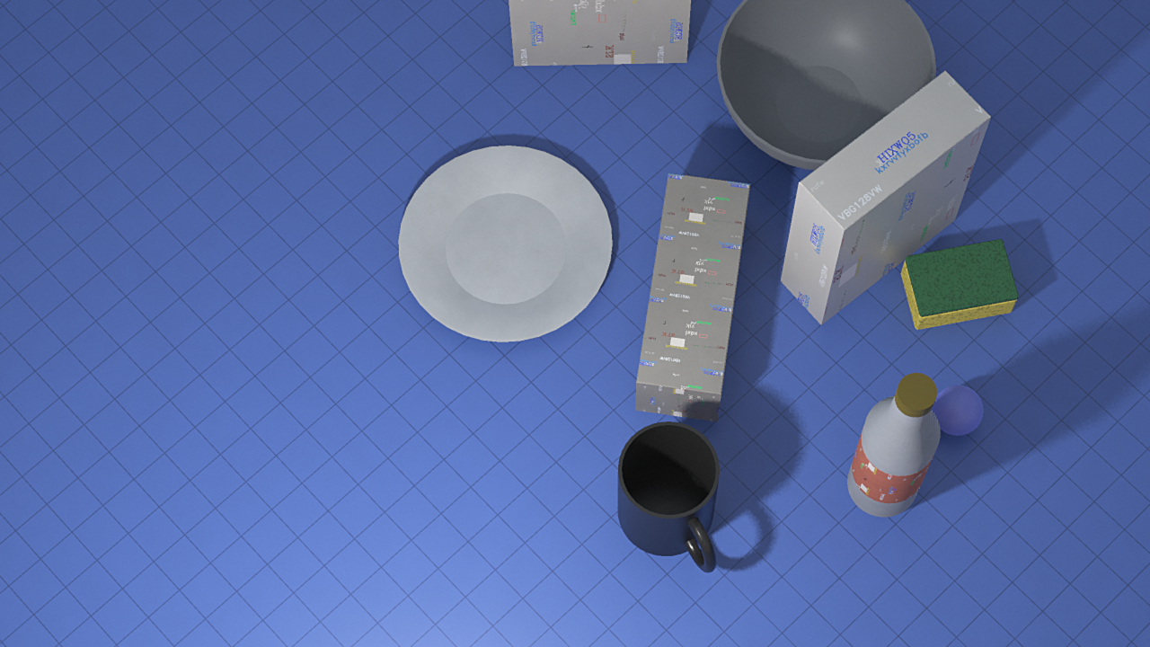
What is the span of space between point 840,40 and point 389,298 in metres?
0.472

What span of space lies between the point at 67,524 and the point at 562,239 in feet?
1.614

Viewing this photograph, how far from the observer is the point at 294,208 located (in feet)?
6.608

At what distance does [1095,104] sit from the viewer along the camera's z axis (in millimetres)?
2041

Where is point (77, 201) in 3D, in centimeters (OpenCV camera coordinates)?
(-44.5, -10.9, 201.9)

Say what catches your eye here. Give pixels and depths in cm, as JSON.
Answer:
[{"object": "box", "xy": [882, 197], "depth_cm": 178.4}]

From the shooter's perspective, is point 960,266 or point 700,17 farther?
point 700,17

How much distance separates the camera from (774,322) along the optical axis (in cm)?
196.8

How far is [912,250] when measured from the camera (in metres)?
1.979

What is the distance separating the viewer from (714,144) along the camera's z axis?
6.665 ft

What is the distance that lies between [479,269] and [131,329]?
0.308 m

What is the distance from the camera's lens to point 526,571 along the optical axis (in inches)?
74.37

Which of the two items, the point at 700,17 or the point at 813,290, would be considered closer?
the point at 813,290

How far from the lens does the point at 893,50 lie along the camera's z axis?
6.649 ft

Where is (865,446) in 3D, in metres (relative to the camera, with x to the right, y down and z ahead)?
(0.231, 0.097, 1.790)

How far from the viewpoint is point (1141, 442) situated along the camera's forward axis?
1.923 metres

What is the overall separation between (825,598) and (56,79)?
33.07 inches
